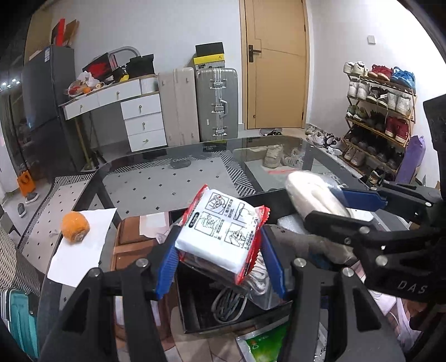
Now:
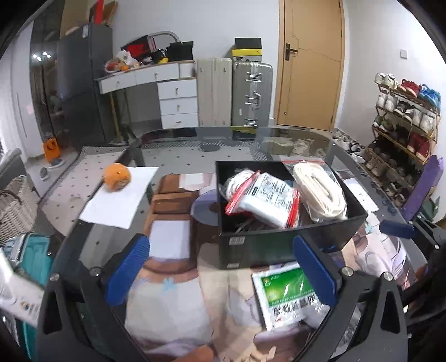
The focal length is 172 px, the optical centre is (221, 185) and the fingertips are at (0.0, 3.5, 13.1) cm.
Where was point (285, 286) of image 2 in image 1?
[277, 346]
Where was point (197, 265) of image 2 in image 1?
[172, 333]
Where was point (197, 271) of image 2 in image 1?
[172, 341]
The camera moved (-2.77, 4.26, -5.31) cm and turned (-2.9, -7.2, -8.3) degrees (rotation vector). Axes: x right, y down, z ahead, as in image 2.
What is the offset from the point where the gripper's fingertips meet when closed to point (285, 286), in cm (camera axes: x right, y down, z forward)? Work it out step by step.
In image 1: (277, 346)
Lens distortion: too large to triangulate
Depth by eye ≈ 15.8 cm
Right of the camera ≈ 7.1 cm
Down from the camera ≈ 11.3 cm
Offset = (right, down, depth) - fingertips = (7.1, 11.3, 15.8) - (0.0, 3.5, 13.1) = (7.1, 7.8, 2.7) cm
Would closing now pinch that exact spot? no
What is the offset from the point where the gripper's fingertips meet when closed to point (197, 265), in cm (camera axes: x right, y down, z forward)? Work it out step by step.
In image 1: (172, 333)
Lens distortion: too large to triangulate
Depth by eye ≈ 18.6 cm
Right of the camera ≈ -2.8 cm
Down from the camera ≈ 9.5 cm
Offset = (right, down, depth) - fingertips = (-2.8, 9.5, 18.6) - (0.0, 3.5, 13.1) = (-2.8, 6.0, 5.5) cm
Would closing now pinch that exact spot? no
